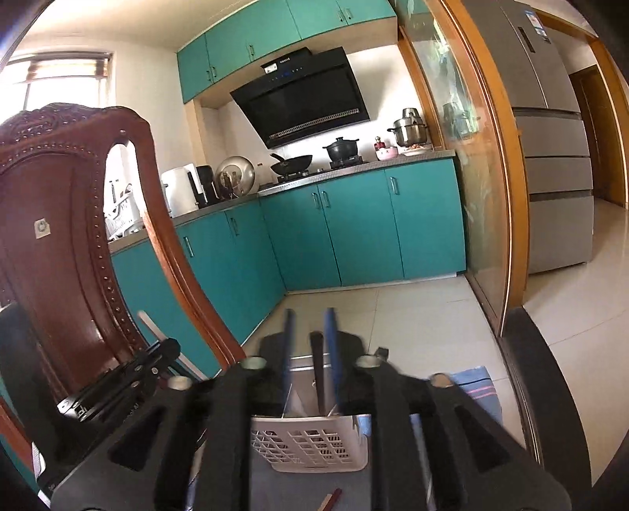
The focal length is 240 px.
Input: what depth is the point at x=238, y=201 at
[A] 3.92m [B] 2.26m [C] 1.30m [D] 6.80m
Output: C
Input: How far apart, point to point, are the point at x=243, y=76 and the point at x=204, y=256?
[A] 2.81m [B] 1.45m
Output: B
Input: How much is the distance from the point at x=305, y=140 to the point at x=433, y=244?
[A] 0.70m [B] 0.41m [C] 2.05m [D] 1.20m
Output: D
